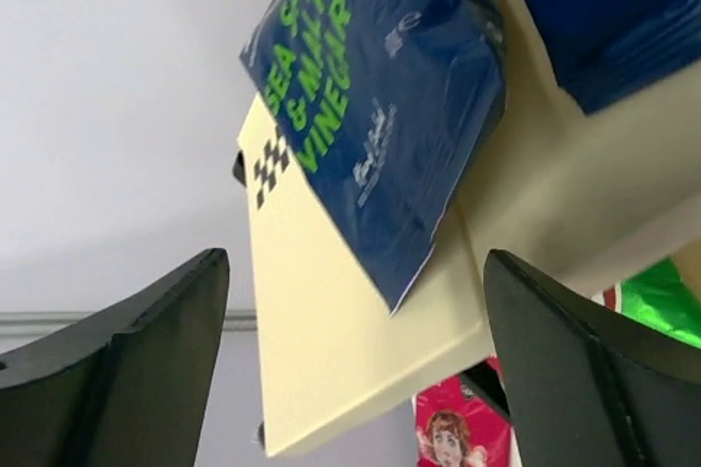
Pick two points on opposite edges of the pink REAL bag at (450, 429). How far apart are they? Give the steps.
Real span: about 16.4 cm
Endpoints: (416, 408), (509, 466)
Apparent span = sqrt((509 - 416)^2 + (466 - 408)^2) = 110 px
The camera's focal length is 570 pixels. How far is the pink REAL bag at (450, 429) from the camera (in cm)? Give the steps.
Depth = focal length * real span / apparent span = 570 * 16.4 / 110 = 85.0 cm
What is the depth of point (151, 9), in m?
0.45
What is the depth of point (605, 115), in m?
0.14
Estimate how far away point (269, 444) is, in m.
0.34
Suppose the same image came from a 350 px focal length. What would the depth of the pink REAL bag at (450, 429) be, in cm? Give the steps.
Depth = focal length * real span / apparent span = 350 * 16.4 / 110 = 52.2 cm
